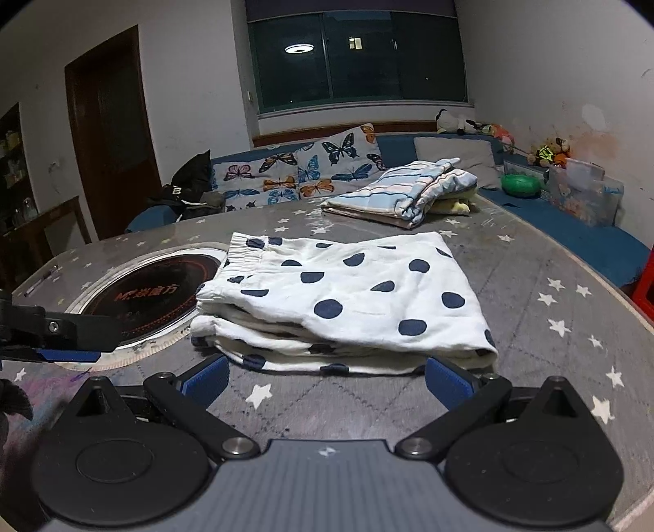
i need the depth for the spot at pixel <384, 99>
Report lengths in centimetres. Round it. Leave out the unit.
240

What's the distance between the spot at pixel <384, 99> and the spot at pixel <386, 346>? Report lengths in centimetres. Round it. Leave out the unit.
285

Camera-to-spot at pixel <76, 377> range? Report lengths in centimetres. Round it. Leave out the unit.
23

